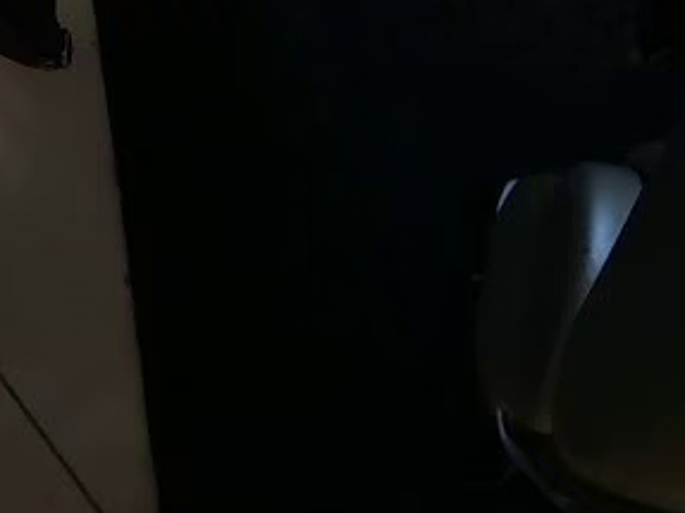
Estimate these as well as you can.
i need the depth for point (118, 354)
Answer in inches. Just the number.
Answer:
25.1
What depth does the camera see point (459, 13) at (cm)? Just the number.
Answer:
68.3
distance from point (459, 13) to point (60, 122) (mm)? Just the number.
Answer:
303
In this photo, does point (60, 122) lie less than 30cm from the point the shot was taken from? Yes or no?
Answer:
no
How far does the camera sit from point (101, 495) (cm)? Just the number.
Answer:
61.8
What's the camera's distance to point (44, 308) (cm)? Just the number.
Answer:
64.4
